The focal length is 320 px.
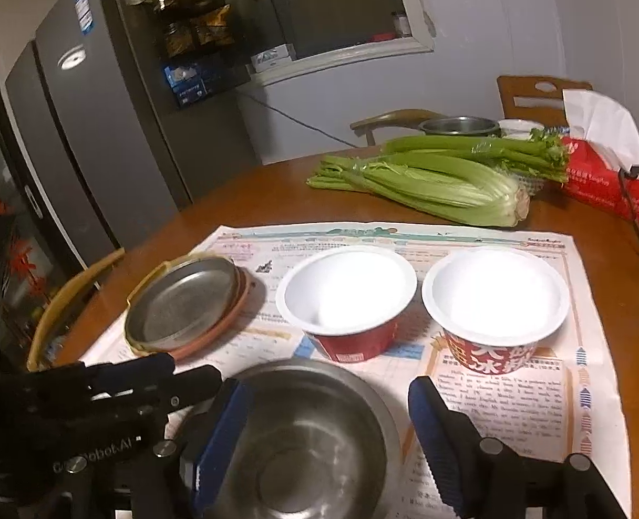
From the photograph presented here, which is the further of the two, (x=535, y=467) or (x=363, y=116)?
(x=363, y=116)

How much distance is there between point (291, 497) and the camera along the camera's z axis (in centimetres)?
16.2

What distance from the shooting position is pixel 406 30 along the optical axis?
1092mm

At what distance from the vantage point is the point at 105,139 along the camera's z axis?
3.056 ft

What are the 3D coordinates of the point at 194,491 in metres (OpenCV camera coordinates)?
(-0.031, 0.054, 0.058)

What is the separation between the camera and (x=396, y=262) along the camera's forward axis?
0.258m

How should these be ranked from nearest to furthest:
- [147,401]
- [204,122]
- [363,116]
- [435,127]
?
[147,401], [435,127], [204,122], [363,116]

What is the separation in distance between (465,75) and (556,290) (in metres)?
1.327

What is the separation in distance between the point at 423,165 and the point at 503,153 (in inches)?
4.52

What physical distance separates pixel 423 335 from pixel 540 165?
27.0cm

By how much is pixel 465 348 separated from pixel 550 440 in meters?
0.089

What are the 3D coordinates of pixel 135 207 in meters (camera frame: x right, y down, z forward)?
(-0.706, -0.220, 1.093)

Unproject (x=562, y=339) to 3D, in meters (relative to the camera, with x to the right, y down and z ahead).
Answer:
(0.193, 0.057, 0.197)

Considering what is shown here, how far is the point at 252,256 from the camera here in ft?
1.444

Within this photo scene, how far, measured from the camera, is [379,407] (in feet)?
0.531

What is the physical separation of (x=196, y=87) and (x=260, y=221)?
76.9 centimetres

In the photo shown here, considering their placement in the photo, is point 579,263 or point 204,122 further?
point 204,122

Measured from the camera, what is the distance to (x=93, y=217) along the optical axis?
3.935 feet

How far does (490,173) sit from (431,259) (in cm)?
12.9

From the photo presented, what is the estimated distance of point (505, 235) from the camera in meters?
0.332

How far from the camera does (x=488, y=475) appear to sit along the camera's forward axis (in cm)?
5.8

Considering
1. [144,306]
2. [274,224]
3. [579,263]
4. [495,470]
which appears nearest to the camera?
[495,470]
